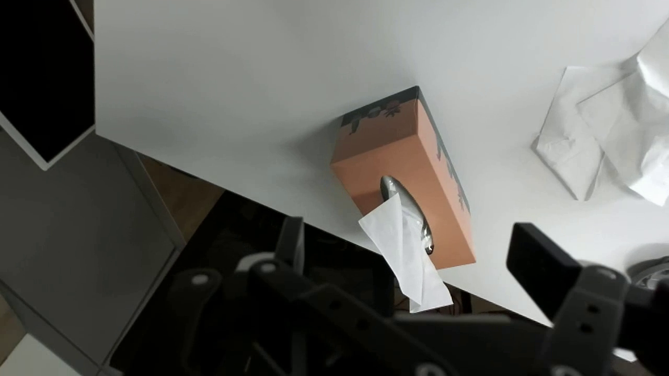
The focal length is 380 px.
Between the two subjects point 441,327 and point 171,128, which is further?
point 171,128

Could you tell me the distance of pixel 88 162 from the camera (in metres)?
1.529

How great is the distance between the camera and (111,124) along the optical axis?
663mm

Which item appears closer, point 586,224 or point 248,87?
point 248,87

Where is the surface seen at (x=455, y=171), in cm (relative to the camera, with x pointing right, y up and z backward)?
(18.6, 2.9, -60.0)

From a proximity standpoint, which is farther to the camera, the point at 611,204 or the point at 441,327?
the point at 611,204

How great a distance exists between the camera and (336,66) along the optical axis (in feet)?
1.708

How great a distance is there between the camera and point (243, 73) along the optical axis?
55.2cm

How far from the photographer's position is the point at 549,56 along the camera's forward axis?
18.36 inches

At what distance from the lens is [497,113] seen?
525 mm

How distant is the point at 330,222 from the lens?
0.723 m

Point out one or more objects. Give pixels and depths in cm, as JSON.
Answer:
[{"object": "wipe holder", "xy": [418, 172], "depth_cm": 45.7}]

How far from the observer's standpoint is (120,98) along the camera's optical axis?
62.4 centimetres

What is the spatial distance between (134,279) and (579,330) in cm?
207.9

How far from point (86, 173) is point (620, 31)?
1.705 meters

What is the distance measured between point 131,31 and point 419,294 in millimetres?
530

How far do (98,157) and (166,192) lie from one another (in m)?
0.472

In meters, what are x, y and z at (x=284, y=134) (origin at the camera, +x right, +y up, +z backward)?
(-0.083, 0.087, -0.610)
